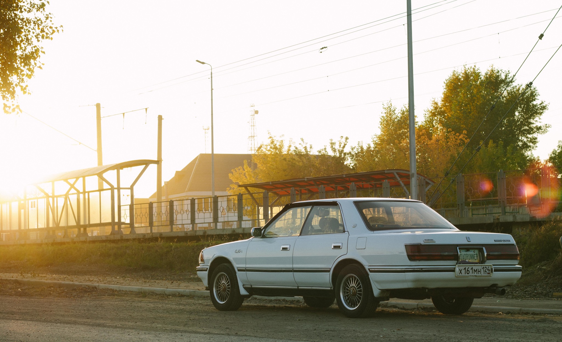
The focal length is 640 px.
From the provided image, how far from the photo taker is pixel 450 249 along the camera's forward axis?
746 centimetres

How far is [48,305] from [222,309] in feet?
10.9

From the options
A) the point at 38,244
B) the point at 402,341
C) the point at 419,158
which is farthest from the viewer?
the point at 419,158

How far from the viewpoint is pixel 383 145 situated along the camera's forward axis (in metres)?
58.5

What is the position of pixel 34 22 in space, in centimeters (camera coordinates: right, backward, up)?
(-745, -1919, 449)

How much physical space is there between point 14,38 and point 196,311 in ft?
40.7

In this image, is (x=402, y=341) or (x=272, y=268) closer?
(x=402, y=341)

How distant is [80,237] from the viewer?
30469mm

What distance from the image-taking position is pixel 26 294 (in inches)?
551

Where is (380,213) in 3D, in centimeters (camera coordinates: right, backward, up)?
(131, -835, -56)

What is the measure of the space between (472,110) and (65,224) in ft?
140

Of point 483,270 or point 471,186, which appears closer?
point 483,270

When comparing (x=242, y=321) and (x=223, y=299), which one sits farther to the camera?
(x=223, y=299)

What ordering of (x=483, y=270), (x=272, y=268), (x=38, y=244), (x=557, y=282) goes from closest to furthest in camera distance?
(x=483, y=270) < (x=272, y=268) < (x=557, y=282) < (x=38, y=244)

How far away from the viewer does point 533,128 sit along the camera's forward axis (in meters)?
67.4

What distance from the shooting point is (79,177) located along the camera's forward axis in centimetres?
3017

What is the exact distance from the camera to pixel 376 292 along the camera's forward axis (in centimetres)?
762

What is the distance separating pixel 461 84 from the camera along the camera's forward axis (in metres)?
65.9

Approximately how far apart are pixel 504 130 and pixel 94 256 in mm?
50252

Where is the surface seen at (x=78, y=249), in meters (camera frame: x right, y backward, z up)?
(-8.67, -27.23, -3.36)

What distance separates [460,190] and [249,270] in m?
11.4

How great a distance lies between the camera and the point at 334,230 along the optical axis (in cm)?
844

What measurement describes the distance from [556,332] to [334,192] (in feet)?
63.7
